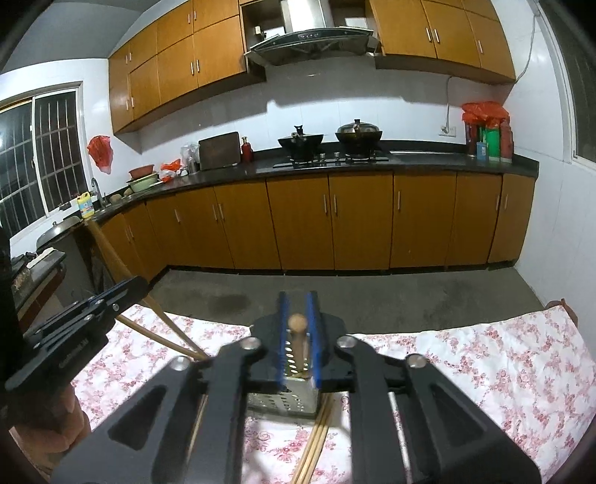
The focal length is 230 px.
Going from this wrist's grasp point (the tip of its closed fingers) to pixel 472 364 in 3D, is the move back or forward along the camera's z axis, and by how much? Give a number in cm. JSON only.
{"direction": "forward", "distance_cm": 13.3}

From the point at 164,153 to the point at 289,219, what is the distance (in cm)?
164.8

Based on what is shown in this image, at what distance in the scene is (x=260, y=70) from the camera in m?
1.379

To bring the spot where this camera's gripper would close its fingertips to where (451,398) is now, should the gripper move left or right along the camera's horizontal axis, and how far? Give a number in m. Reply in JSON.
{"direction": "right", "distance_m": 0.047}

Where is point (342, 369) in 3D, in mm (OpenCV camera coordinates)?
(17, 45, 72)

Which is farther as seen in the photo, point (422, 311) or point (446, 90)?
point (446, 90)

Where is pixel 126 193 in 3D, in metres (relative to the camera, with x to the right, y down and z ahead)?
(-1.754, -0.510, 1.841)

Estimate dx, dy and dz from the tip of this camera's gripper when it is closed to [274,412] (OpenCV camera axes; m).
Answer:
(-0.033, 0.207, 0.133)

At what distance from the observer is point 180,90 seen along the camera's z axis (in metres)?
1.314

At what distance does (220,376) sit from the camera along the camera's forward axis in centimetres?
6.3

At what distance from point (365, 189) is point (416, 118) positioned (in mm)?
869

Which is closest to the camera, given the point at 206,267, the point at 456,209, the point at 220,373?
the point at 220,373

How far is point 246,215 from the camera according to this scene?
148.0 centimetres

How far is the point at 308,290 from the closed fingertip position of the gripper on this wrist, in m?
1.385

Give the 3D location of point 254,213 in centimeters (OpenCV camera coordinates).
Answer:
(-27.0, -19.1, 146.1)

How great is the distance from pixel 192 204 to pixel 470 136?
2199 mm

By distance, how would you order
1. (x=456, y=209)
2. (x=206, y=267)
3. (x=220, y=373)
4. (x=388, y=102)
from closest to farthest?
(x=220, y=373) → (x=456, y=209) → (x=388, y=102) → (x=206, y=267)

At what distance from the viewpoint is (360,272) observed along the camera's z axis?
1.567 meters

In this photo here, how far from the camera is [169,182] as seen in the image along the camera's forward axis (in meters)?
1.782

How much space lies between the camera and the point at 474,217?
1141mm

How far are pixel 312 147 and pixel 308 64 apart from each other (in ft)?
2.562

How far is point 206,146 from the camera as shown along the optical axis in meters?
1.821

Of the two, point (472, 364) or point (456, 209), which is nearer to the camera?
point (472, 364)

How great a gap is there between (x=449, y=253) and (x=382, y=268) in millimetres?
499

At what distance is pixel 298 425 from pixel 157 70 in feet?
7.496

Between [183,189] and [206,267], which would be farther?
[206,267]

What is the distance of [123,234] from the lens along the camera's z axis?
1397mm
